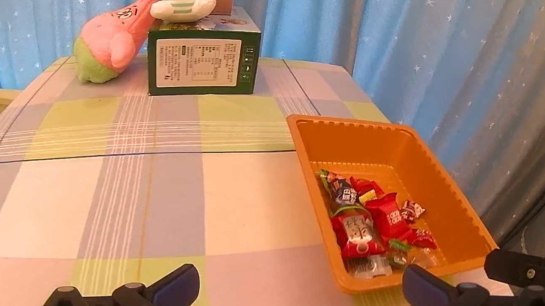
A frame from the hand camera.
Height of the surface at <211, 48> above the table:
9.2 centimeters.
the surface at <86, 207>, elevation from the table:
0.0 centimeters.
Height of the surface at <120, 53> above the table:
7.6 centimeters.
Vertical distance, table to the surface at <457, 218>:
4.9 centimeters.
